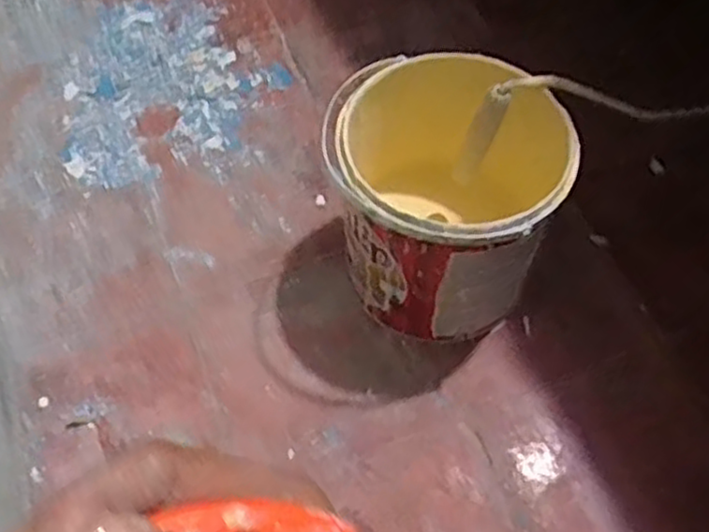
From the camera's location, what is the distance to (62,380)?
2.125ft

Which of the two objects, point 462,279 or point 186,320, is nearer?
point 462,279

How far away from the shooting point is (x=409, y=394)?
2.151 ft

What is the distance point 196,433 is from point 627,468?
1.262 ft

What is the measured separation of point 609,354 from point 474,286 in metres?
0.163

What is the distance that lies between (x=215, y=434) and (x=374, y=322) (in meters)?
0.168

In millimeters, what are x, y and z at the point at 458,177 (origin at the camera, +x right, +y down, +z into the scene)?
(99, -85, 701)

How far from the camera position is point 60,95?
2.677 feet

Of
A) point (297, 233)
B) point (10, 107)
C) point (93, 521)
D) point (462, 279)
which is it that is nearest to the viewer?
point (93, 521)

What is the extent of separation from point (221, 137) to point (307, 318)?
0.770ft

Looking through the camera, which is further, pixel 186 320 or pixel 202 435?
pixel 186 320

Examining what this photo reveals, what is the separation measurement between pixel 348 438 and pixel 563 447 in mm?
183

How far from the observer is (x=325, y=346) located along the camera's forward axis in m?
0.671

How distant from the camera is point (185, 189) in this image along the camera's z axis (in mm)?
757

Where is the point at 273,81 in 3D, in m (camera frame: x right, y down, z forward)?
(-0.091, -0.208, 0.838)

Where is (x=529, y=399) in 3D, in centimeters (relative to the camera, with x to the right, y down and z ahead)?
(15.4, 11.7, 64.1)

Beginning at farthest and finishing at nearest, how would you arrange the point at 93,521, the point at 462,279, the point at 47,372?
the point at 47,372
the point at 462,279
the point at 93,521

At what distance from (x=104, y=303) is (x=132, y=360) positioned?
0.214 ft

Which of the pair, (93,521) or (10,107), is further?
(10,107)

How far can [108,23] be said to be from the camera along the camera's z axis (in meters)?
0.871

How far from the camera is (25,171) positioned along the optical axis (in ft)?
2.505

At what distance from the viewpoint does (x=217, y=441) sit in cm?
62.3

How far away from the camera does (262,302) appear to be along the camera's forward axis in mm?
692
